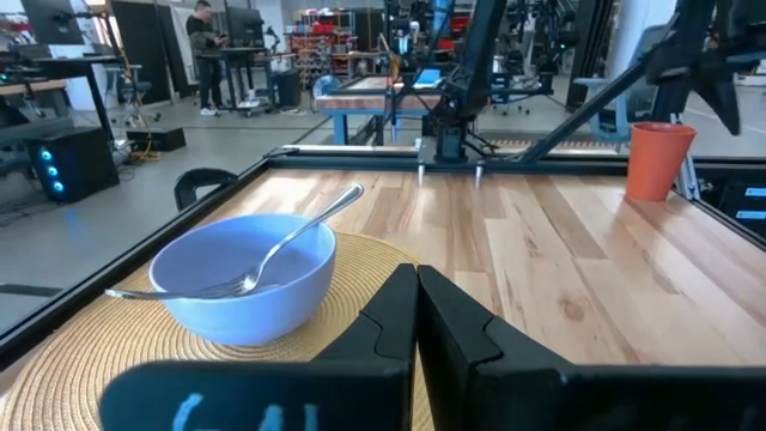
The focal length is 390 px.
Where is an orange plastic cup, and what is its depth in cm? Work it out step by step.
Position in the image: (658, 158)
Opposite edges: (657, 202), (665, 122)
Apparent size = √((665 − 657)² + (202 − 122)²) = 80 px
Physical size ≈ 13.4 cm
Depth = focal length × physical size / apparent size = 390 × 13.4 / 80 = 65.3 cm
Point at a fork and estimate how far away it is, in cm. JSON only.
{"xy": [255, 275], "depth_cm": 38.1}
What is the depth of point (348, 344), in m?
0.062
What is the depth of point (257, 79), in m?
5.271
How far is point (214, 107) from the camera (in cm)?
519.4
